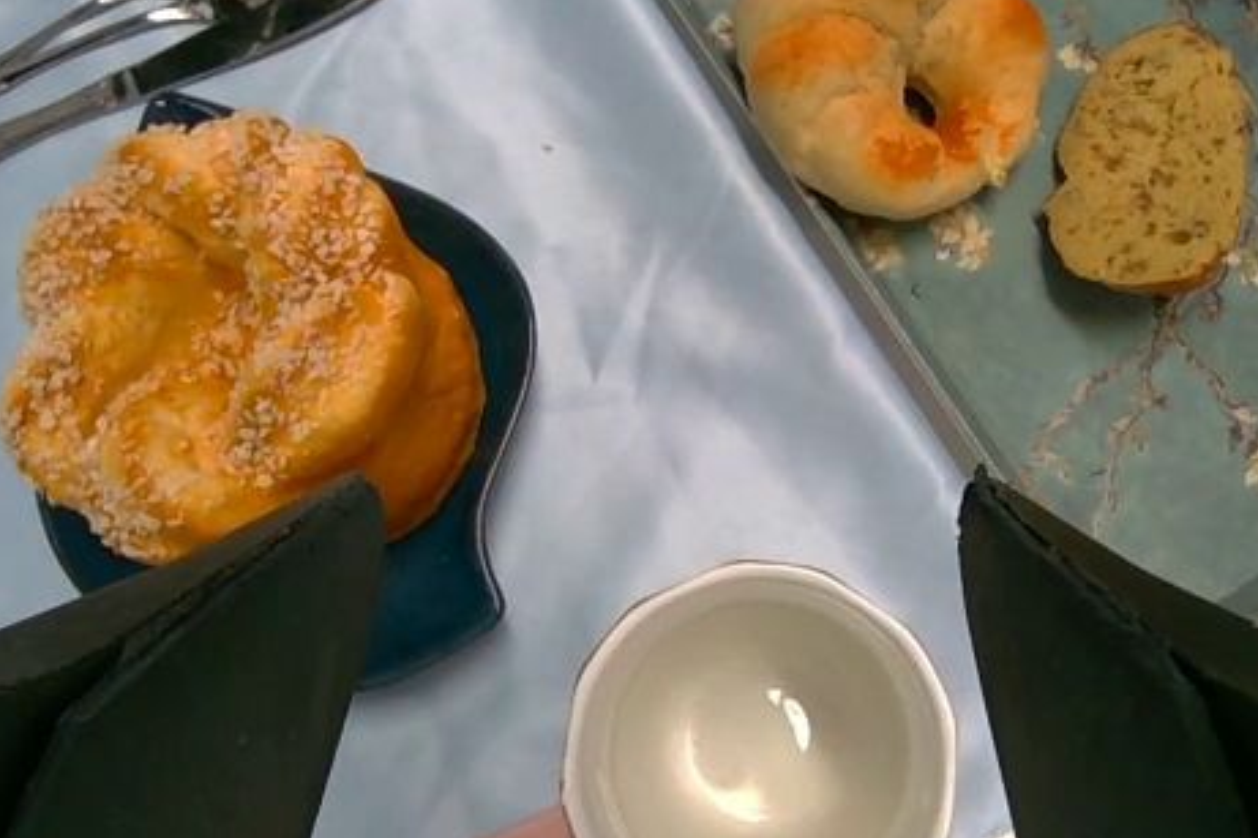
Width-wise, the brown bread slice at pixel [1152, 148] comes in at 2.4 in.
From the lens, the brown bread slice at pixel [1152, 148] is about 13.8 in away.
